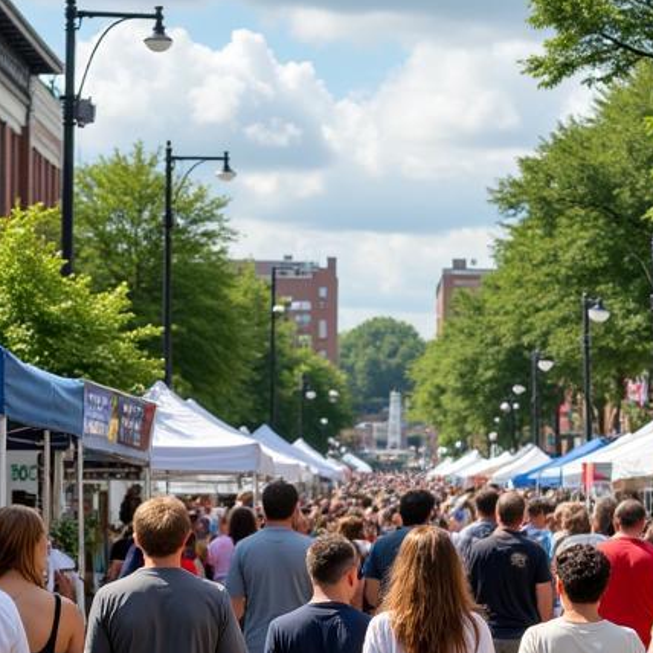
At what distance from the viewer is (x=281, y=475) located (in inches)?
1335

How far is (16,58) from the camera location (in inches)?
2389

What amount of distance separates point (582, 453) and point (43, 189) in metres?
32.4

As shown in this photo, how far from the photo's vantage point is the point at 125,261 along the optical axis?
172 feet

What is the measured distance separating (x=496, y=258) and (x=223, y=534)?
5336 centimetres

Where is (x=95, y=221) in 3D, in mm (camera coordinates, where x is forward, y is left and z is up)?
(53076, 5826, 2621)

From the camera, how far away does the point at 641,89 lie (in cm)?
5439

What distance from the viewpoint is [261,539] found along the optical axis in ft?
40.5

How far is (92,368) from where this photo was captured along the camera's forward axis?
29219 mm

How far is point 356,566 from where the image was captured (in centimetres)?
804

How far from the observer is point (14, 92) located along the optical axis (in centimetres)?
6059

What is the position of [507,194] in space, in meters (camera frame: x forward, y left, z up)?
(59.11, -5.12, 3.73)

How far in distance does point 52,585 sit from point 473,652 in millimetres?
6323

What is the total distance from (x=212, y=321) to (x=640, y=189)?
36.8ft

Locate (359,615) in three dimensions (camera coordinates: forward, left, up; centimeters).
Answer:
(795, -13, -111)

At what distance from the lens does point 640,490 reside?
130ft
